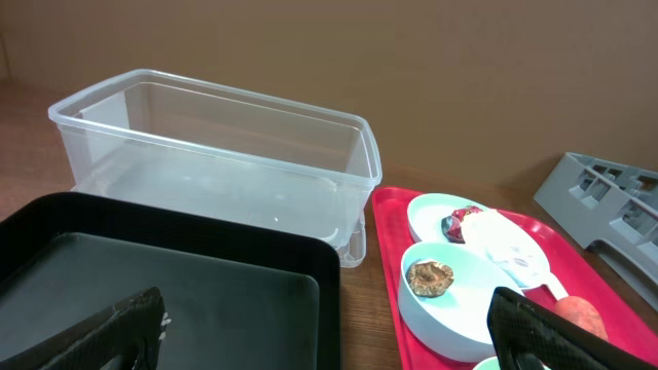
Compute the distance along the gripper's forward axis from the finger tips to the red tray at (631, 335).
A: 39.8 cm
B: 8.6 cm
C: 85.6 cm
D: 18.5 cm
D

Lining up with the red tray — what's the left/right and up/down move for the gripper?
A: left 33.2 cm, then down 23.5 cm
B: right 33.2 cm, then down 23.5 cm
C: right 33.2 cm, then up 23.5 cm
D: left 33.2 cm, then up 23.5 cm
B

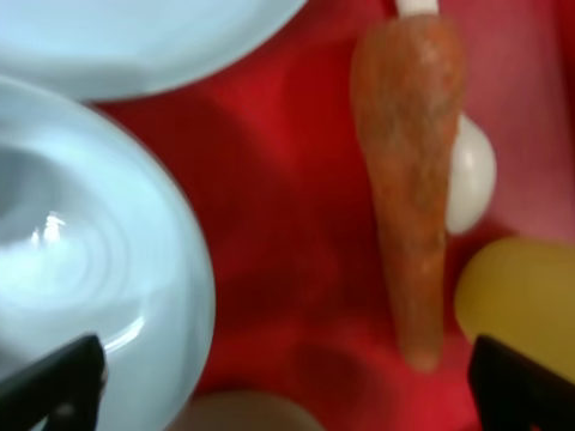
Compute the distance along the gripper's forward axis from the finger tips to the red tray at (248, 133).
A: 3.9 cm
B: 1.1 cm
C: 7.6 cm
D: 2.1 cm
C

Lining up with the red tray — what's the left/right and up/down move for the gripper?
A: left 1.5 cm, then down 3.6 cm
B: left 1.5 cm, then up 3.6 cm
B

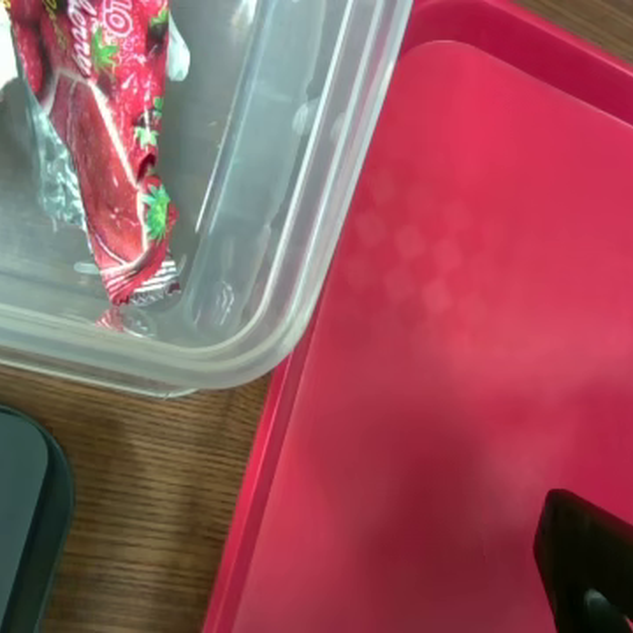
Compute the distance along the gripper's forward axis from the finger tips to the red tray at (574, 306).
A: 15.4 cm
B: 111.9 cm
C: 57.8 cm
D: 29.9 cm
A

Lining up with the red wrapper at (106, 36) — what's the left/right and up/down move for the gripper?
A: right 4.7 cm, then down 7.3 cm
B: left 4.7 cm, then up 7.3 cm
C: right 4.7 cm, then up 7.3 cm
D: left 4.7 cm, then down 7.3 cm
B

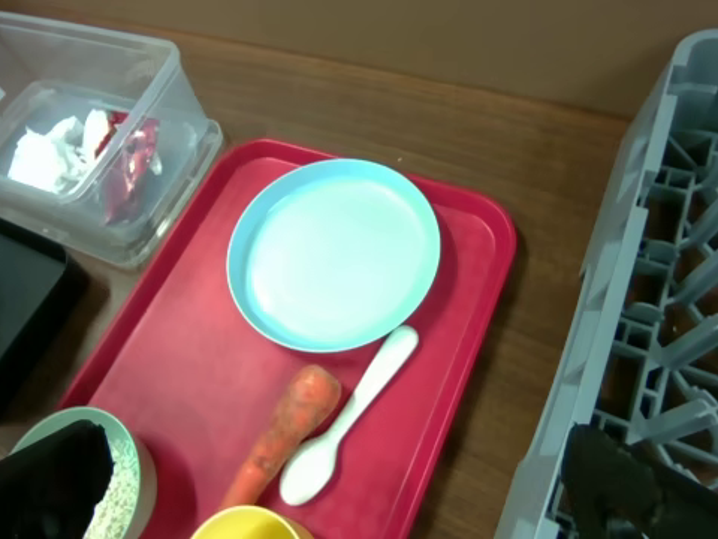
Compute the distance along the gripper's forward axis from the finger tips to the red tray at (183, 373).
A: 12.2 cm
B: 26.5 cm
B

